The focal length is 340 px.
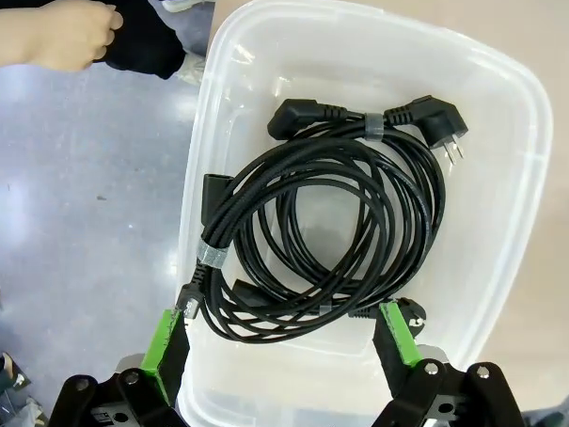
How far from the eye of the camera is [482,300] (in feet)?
0.67

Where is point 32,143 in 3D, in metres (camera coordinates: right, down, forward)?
(-1.135, -0.322, 1.215)

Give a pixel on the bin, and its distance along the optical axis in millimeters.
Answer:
(518, 176), 183 millimeters

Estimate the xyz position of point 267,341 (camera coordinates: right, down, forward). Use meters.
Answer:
(-0.013, 0.101, 0.254)

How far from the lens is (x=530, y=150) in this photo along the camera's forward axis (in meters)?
0.17

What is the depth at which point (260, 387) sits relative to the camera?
0.31 metres

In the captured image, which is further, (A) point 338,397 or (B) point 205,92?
(A) point 338,397

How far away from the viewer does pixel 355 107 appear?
0.26 meters

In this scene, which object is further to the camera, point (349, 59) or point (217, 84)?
point (349, 59)

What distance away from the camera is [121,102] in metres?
1.14

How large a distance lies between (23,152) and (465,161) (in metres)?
1.70

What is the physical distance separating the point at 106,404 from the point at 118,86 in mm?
1307

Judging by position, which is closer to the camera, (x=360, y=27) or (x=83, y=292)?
(x=360, y=27)

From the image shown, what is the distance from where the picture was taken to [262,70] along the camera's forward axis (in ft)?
0.74

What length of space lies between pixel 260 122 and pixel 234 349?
0.737 ft

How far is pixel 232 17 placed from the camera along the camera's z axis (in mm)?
157

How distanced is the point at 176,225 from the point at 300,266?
3.509ft

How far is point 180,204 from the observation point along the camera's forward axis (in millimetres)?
1241
